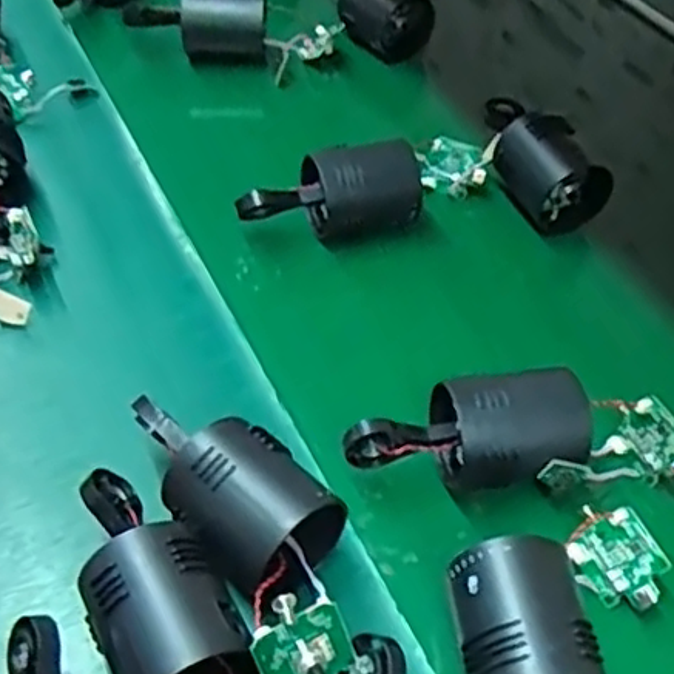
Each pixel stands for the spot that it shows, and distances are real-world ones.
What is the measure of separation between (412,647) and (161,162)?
1.699ft

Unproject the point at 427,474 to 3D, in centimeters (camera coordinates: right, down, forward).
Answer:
(4.7, 7.1, 45.3)

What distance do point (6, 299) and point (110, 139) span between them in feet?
0.595

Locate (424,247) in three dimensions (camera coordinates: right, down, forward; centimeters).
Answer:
(6.2, -6.3, 63.0)

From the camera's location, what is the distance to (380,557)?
1.368 feet

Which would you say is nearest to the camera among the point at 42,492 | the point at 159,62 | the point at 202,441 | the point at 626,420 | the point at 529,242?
the point at 202,441

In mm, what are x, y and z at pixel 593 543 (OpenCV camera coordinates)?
(120, 97, 414)

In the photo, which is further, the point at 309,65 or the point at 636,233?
the point at 636,233

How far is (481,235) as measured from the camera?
0.637 metres

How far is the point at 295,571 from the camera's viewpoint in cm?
37.7

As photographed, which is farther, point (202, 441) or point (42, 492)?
point (42, 492)

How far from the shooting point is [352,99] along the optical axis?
76.5 cm

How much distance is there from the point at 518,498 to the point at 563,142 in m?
0.261

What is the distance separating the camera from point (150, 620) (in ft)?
1.064

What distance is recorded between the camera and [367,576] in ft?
1.307

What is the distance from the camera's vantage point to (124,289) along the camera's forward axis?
540mm

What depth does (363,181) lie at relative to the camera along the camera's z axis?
1.813 ft

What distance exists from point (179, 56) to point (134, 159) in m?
0.150

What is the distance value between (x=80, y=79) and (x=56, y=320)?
0.736 ft

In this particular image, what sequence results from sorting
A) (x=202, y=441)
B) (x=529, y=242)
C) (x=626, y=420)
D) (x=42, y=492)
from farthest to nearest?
(x=529, y=242) > (x=626, y=420) > (x=42, y=492) > (x=202, y=441)

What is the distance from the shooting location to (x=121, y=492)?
386 millimetres

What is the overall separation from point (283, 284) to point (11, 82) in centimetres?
23.3
